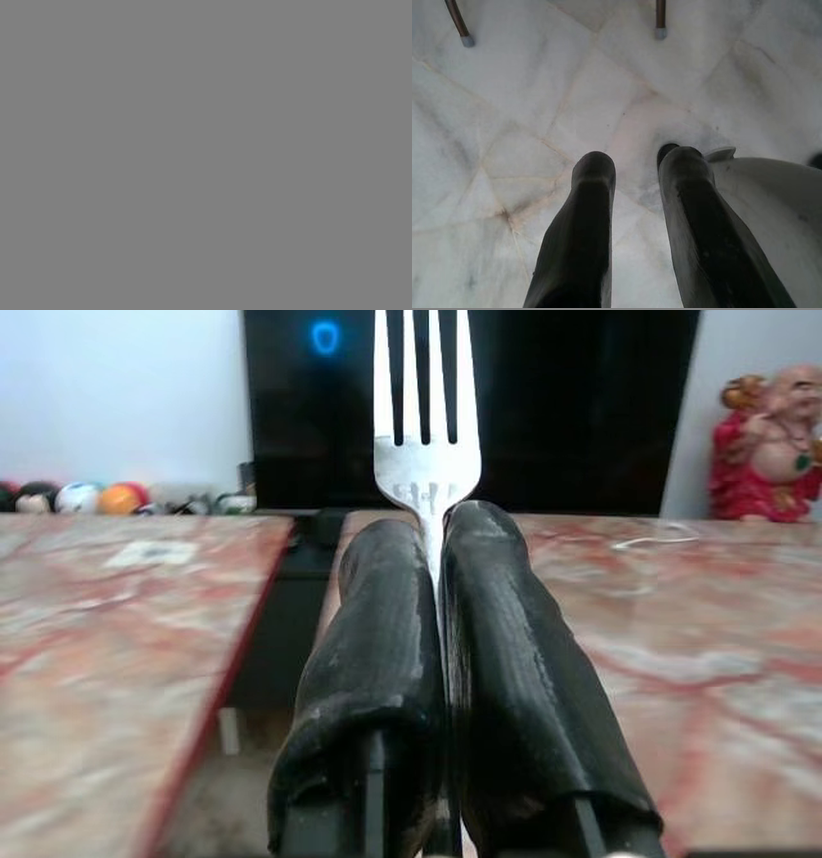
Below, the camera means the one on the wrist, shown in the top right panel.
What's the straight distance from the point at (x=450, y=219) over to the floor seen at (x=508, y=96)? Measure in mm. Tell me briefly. Best guess: 338 millimeters.
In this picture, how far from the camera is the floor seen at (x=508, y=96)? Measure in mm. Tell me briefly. 608 millimeters from the camera.
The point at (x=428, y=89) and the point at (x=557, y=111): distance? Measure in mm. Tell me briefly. 316 millimeters
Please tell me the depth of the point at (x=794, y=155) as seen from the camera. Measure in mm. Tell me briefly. Roughly 576 millimeters.
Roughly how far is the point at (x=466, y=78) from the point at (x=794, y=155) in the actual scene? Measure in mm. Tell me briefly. About 765 millimeters.
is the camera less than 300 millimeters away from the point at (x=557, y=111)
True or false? false
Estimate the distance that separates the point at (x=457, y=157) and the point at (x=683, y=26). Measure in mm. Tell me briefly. Best guess: 606 millimeters.
